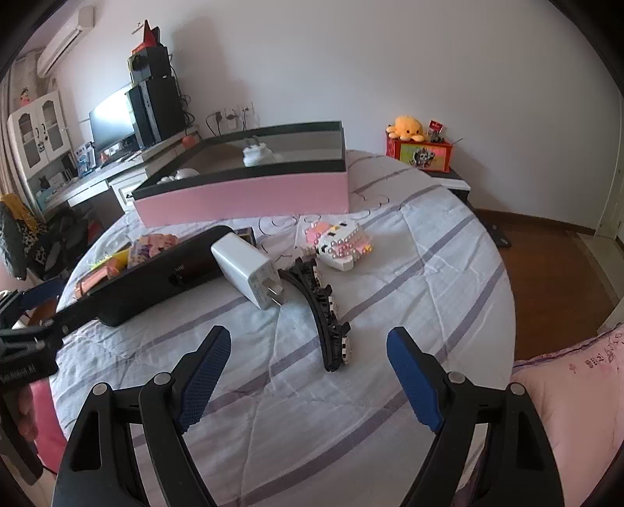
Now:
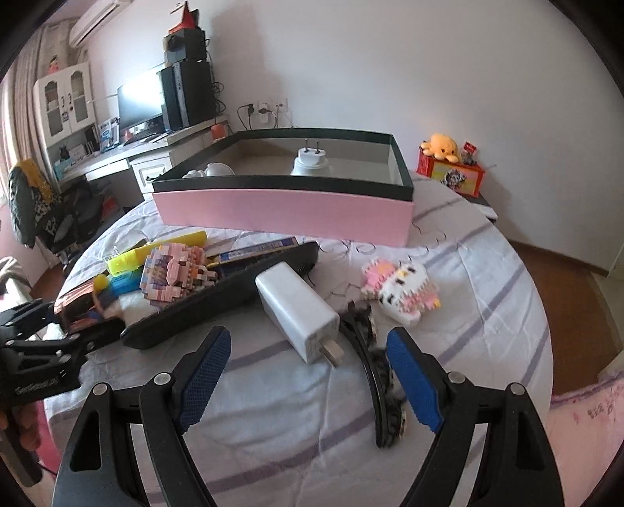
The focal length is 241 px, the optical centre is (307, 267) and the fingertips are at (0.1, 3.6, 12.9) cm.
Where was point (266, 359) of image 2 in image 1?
[227, 311]
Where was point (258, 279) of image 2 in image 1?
[212, 248]
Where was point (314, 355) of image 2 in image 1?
[265, 300]
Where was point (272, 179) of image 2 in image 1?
[227, 172]
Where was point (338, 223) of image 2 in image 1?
[287, 201]
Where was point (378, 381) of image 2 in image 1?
[323, 316]
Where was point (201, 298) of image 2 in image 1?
[163, 264]
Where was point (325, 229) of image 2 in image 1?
[278, 208]
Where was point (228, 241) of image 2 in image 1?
[199, 230]
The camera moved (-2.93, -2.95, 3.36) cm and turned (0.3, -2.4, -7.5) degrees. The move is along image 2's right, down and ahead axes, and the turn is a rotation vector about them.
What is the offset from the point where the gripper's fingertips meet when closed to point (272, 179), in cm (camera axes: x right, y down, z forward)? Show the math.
Same point in image 1: (227, 172)
Lens distortion: too large to triangulate
Estimated depth ≈ 19.4 cm
Right of the camera ≈ -2.9 cm
Down from the camera ≈ -7.5 cm
From the fingertips = (right, down, depth) - fingertips = (-2.9, -7.5, 19.4) - (0.1, 3.6, 12.9) = (-3.0, -11.1, 6.5) cm
Would closing now pinch that exact spot? no
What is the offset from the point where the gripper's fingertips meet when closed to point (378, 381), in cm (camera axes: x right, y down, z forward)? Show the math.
Same point in image 1: (323, 316)
Lens distortion: too large to triangulate
Estimated depth ≈ 11.1 cm
Right of the camera ≈ 3.7 cm
Down from the camera ≈ 5.9 cm
From the fingertips = (right, down, depth) - fingertips = (3.7, 5.9, 11.1) - (0.1, 3.6, 12.9) = (3.6, 2.3, -1.8) cm
Would closing now pinch that exact spot? maybe
